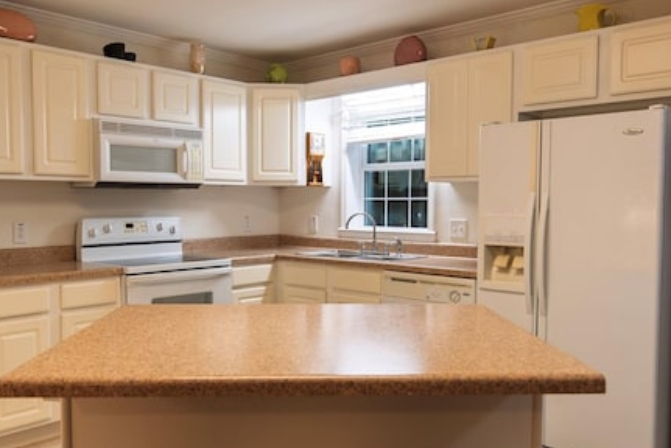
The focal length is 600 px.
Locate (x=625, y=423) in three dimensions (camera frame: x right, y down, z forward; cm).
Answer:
(126, 87, 267)

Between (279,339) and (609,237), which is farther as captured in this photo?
(609,237)

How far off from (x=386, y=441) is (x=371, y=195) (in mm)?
3365

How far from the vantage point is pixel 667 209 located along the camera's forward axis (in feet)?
8.66

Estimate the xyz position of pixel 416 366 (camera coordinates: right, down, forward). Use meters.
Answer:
(0.17, 0.30, 1.26)

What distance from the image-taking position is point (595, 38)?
10.2ft

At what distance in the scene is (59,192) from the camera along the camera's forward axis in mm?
3784

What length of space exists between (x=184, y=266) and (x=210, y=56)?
5.87ft

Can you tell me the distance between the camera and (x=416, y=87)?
13.9ft

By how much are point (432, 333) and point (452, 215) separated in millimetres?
2561

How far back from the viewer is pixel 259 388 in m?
1.17

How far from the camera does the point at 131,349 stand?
138cm

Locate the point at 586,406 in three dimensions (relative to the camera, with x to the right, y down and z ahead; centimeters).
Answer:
(113, 83, 277)

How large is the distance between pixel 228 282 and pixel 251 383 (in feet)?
9.23

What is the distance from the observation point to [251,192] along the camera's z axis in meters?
4.96

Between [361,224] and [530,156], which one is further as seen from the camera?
[361,224]

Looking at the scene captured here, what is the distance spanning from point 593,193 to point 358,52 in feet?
7.62

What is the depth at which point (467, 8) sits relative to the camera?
144 inches

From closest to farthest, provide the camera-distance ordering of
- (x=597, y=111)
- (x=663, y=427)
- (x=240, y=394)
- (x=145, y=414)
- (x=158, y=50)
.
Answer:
(x=240, y=394)
(x=145, y=414)
(x=663, y=427)
(x=597, y=111)
(x=158, y=50)

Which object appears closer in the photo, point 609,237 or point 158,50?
point 609,237

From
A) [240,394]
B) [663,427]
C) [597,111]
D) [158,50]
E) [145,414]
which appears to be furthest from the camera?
[158,50]

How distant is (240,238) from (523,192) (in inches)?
101

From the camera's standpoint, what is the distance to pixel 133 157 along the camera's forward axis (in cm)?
371
